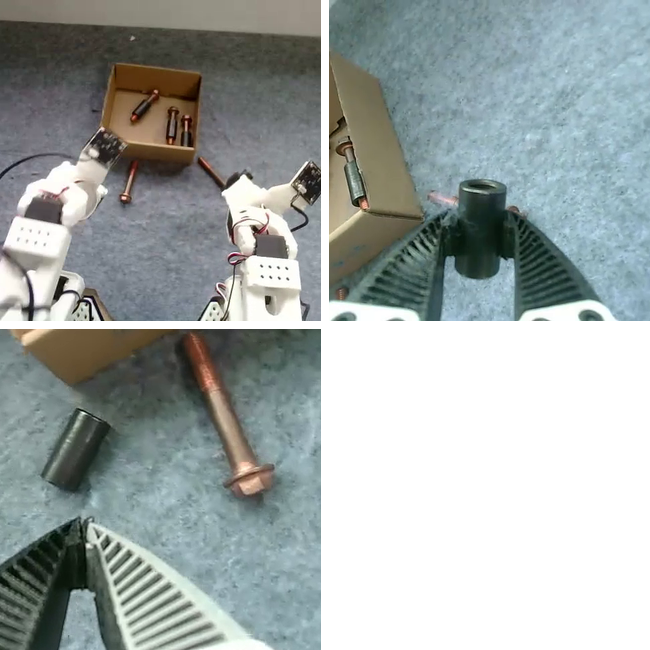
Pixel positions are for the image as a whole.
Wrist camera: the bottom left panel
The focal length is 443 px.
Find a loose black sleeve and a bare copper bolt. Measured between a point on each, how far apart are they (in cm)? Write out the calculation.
Loose black sleeve: pixel (76, 449), depth ≈ 19.0 cm
Bare copper bolt: pixel (223, 418), depth ≈ 18.0 cm
Difference in the image plane ≈ 6.2 cm
Depth difference = 19.0 − 18.0 = 1.0 cm
Total distance = √(difference in the image plane² + depth difference²) = √(6.2² + 1.0²) = 6.3 cm
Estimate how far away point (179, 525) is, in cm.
18.8
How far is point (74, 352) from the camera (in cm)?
18.0
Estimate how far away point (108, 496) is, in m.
0.20
